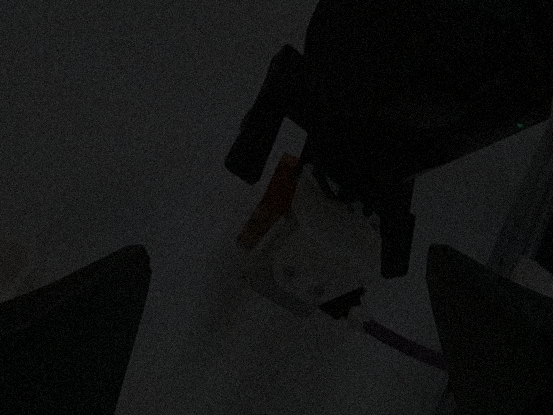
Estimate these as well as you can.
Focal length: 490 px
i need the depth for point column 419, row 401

Close to 45.5 cm.

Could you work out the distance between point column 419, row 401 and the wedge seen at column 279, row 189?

I get 24.1 cm.

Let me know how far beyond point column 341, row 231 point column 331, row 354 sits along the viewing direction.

Point column 331, row 354 is 20.2 cm farther back.

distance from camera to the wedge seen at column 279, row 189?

About 41.7 cm.

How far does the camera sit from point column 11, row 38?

52.4 cm or so.

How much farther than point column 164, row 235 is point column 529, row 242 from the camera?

Depth difference is 8.2 cm.

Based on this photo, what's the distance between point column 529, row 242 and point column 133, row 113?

Looks like 46.6 cm.

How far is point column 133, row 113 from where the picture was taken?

Around 51.8 cm.

